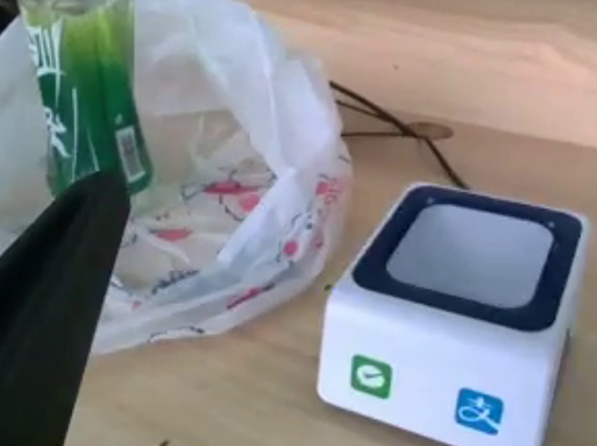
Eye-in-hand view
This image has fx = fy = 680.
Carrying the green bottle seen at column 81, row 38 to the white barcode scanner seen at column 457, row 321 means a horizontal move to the right in the frame.
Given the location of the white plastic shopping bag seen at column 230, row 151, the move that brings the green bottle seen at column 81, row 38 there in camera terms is 2.6 in to the right, 2.2 in down and 5.4 in forward.
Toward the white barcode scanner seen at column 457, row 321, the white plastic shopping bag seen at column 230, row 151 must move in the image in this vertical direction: down.
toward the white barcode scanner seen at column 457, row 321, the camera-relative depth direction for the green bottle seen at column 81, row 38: closer
